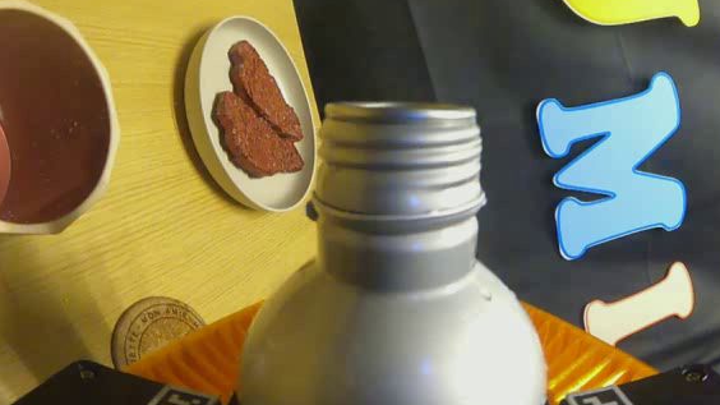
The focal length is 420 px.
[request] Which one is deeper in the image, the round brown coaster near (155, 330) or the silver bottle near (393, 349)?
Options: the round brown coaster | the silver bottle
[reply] the round brown coaster
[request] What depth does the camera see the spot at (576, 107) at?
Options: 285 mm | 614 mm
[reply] 614 mm
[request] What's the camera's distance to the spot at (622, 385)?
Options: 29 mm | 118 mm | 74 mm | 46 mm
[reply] 74 mm
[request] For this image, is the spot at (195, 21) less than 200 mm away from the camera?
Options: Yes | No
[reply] No
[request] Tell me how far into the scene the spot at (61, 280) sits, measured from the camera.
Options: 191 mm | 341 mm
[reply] 191 mm
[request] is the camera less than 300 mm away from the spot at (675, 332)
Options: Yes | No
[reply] No
